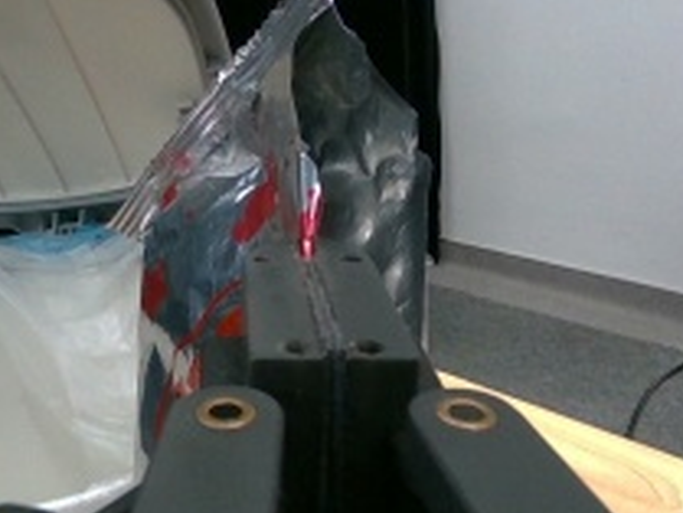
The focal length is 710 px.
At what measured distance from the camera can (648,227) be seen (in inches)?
70.15

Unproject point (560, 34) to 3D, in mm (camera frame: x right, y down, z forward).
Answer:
(491, -508, 1703)

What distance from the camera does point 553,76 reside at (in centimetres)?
175.5

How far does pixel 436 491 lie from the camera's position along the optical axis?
6.6 cm

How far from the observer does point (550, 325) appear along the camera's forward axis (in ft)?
6.073

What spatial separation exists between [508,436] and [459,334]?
1.801 meters

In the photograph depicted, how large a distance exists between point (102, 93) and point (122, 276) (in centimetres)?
9.9

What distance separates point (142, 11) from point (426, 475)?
224mm

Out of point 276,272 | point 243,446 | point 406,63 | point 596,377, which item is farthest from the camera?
point 596,377

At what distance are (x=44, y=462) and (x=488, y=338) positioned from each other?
1549mm

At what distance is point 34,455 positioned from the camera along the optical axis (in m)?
0.361

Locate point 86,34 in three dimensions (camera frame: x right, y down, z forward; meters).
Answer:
(-0.096, -0.084, 0.258)

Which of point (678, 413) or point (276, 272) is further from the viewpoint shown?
point (678, 413)

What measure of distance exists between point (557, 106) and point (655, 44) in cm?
24.6

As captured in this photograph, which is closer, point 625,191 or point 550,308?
point 625,191

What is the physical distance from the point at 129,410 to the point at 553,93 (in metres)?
1.603

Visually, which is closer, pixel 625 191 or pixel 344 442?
pixel 344 442

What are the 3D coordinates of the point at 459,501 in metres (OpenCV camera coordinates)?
(0.010, 0.021, 0.062)

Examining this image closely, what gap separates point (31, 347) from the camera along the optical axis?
352mm

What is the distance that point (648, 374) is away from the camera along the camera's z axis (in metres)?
1.651

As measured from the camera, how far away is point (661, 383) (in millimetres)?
1612

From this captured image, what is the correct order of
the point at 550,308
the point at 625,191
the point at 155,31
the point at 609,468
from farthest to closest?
1. the point at 550,308
2. the point at 625,191
3. the point at 609,468
4. the point at 155,31

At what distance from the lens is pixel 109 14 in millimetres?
249
